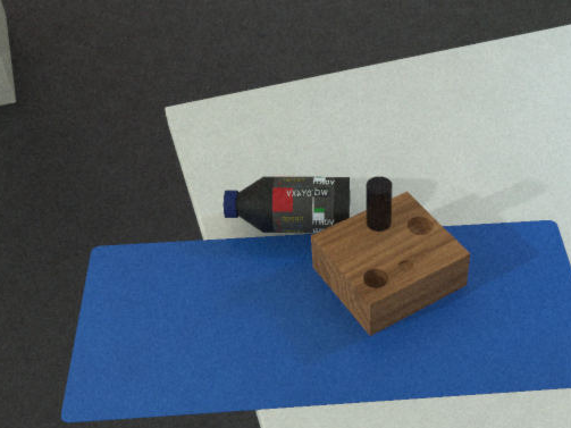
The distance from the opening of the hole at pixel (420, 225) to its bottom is 10 mm.
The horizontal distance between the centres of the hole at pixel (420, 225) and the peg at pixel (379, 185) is 43 mm.
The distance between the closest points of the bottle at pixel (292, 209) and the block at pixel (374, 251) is 6 mm.
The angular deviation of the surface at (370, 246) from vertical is 90 degrees.
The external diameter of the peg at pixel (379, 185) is 26 mm.
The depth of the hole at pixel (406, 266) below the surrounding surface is 4 mm.
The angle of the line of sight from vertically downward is 46 degrees.
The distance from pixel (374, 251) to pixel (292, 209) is 104 mm.
